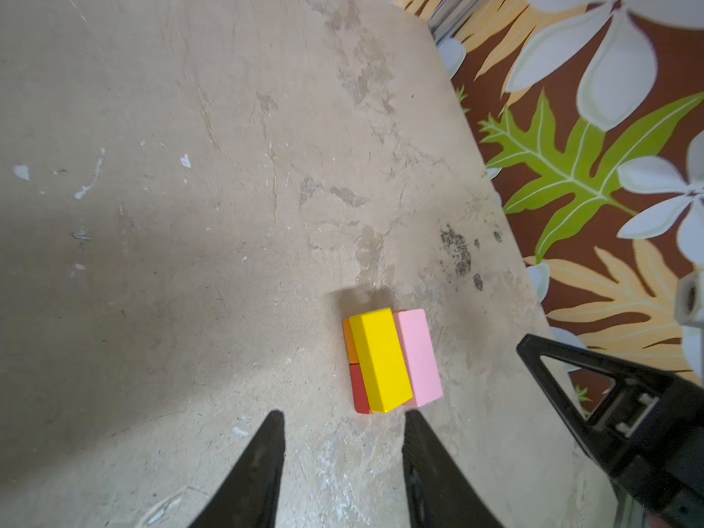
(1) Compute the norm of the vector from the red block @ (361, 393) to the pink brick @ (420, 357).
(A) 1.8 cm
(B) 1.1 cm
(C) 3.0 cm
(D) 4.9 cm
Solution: (D) 4.9 cm
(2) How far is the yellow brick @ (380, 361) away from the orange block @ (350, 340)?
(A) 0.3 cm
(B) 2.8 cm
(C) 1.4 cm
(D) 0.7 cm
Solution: (B) 2.8 cm
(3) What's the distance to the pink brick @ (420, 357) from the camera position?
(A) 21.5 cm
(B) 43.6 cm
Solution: (A) 21.5 cm
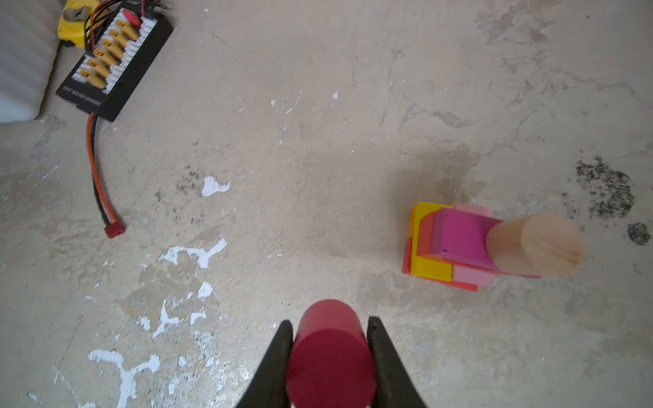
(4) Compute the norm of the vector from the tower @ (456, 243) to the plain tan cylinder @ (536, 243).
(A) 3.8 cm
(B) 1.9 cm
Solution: (A) 3.8 cm
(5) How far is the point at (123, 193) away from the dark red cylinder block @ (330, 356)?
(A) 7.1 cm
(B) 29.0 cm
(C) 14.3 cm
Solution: (B) 29.0 cm
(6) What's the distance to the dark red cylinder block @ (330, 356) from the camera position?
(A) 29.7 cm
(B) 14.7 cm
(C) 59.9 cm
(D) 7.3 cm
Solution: (D) 7.3 cm
